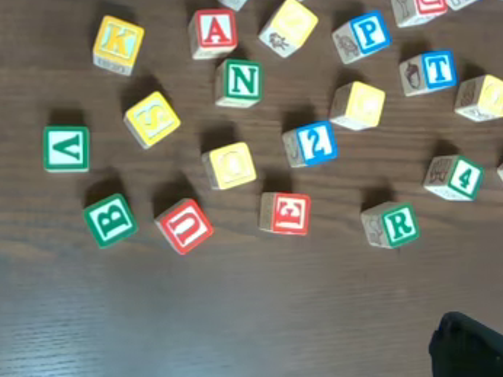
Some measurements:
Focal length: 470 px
Operator: the yellow block seen at (150, 117) how wide
Tell me briefly.
Robot: Best guess: 33 millimetres.
Operator: The wooden cube seen at (118, 41) — depth? Tell me briefly.
Robot: 338 millimetres.
Operator: Planning a pinch grasp: is the wooden cube seen at (118, 41) narrower than the 57 millimetres finger gap? Write 1 for yes and 0 for no.
Robot: 1
Operator: the depth at the yellow block seen at (150, 117)? Tell me briefly.
Robot: It's 340 millimetres away.
